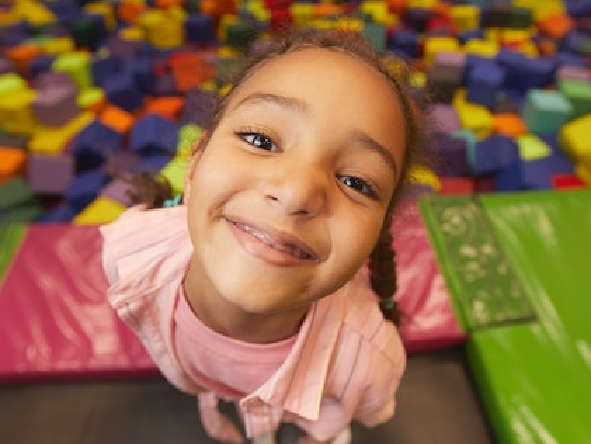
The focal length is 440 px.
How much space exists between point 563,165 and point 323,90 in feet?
6.28

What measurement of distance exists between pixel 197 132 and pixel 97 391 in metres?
0.99

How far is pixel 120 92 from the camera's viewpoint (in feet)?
7.79

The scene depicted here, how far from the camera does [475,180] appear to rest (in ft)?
6.74

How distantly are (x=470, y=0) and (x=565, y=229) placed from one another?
264 centimetres

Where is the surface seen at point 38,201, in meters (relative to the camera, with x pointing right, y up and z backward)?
(-1.17, 0.10, -2.06)

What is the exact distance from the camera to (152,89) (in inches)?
101

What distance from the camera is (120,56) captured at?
272cm

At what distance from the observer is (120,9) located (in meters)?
3.22

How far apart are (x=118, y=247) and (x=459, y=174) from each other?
1612 mm

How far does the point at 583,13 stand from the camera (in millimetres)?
3224

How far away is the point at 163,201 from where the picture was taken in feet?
3.60

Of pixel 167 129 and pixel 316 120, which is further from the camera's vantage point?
pixel 167 129

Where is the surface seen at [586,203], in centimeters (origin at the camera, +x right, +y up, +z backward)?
(101, 7, -147)

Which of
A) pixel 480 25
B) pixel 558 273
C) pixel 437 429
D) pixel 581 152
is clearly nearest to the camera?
pixel 437 429

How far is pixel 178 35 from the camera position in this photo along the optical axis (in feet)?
9.72

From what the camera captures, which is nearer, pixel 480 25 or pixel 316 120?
pixel 316 120

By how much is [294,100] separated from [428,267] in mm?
925

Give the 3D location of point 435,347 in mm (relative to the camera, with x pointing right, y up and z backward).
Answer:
(390, -347, -1208)

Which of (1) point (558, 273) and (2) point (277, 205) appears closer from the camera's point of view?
(2) point (277, 205)

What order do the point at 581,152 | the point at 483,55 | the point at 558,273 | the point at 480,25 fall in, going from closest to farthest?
1. the point at 558,273
2. the point at 581,152
3. the point at 483,55
4. the point at 480,25

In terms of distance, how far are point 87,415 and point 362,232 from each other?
0.96 metres

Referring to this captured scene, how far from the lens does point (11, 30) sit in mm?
2982
